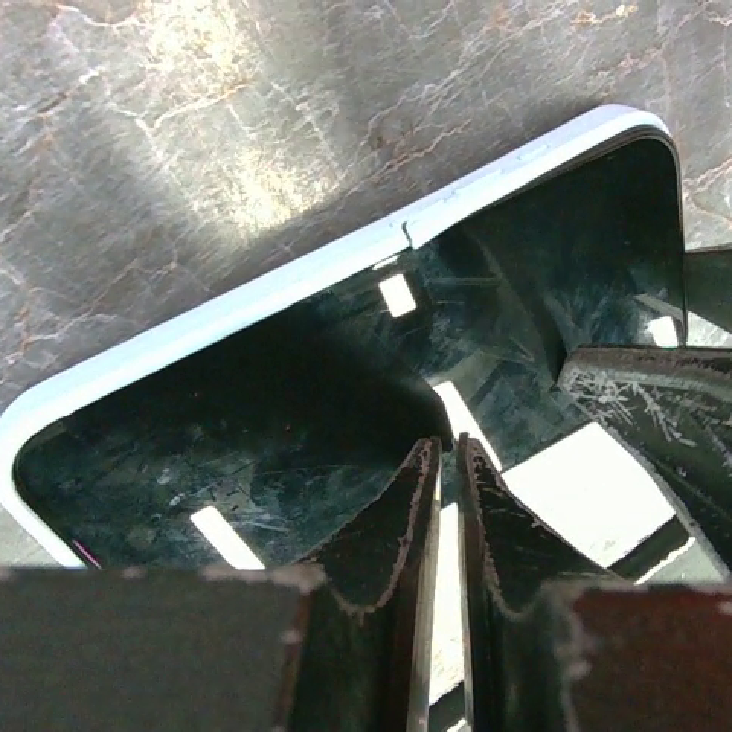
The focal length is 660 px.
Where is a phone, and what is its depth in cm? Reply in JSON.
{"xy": [199, 450], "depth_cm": 12.5}
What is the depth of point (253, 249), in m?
0.123
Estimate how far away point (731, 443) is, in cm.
12.0
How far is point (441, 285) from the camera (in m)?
0.135
